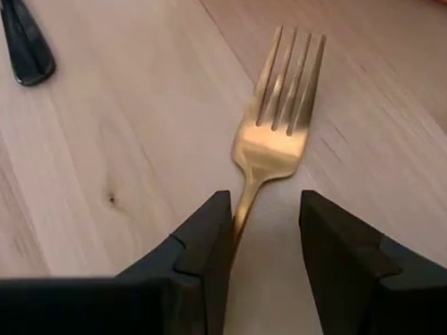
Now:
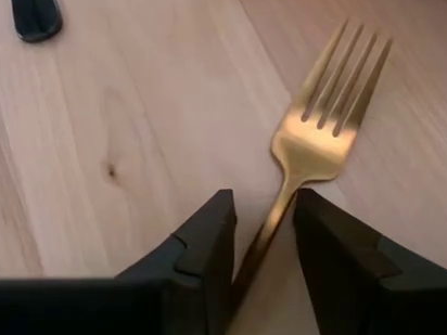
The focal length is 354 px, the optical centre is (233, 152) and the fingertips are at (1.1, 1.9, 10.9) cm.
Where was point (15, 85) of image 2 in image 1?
[19, 126]
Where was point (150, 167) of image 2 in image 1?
[145, 190]
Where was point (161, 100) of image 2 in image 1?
[150, 127]
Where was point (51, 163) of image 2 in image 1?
[57, 195]
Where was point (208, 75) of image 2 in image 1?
[192, 97]
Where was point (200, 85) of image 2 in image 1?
[184, 108]
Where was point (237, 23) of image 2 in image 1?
[214, 45]
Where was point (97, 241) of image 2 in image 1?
[104, 264]
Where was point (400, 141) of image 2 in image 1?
[375, 139]
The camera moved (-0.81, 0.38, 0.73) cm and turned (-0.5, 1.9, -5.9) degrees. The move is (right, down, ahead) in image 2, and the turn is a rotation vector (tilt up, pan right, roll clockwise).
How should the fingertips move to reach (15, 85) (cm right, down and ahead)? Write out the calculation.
Match in image 1: (19, 126)
Lens distortion: small
Without the rotation = (19, 126) rotated by (0.5, -1.9, 5.9) degrees = (7, 99)
Disparity in y = 99 - 85 = 14 px
Pixels from centre = 99 - 152 = -53 px
Depth = (focal length * move down - pixels from centre * move ahead) / disparity = (354 * 0.38 - (-53) * 0.73) / 14 = (134.52 - (-38.69)) / 14 = 173.21 / 14 = 12.4 cm
Right of the camera = (x - centre x) * depth / focal length = (15 - 233) * 12.4 / 354 = -7.6 cm
Down from the camera = (y - centre y) * depth / focal length = (85 - 152) * 12.4 / 354 = -2.3 cm
Offset = (right, down, depth) - fingertips = (-7.6, -2.3, 12.4) - (1.1, 1.9, 10.9) = (-8.7, -4.2, 1.5) cm
If I closed now, would that point be between the fingertips? no
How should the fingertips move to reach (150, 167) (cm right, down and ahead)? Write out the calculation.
Match in image 1: (145, 190)
Lens distortion: small
Without the rotation = (145, 190) rotated by (0.5, -1.9, 5.9) degrees = (129, 177)
Disparity in x = 129 - 150 = -21 px
Pixels from centre = 129 - 233 = -104 px
Depth = (focal length * move right - pixels from centre * move ahead) / disparity = (354 * (-0.81) - (-104) * 0.73) / (-21) = (-286.74 - (-75.92)) / (-21) = -210.82 / (-21) = 10.0 cm
Right of the camera = (x - centre x) * depth / focal length = (150 - 233) * 10.0 / 354 = -2.3 cm
Down from the camera = (y - centre y) * depth / focal length = (167 - 152) * 10.0 / 354 = 0.4 cm
Offset = (right, down, depth) - fingertips = (-2.3, 0.4, 10.0) - (1.1, 1.9, 10.9) = (-3.4, -1.5, -0.9) cm
If I closed now, would that point be between the fingertips? maybe
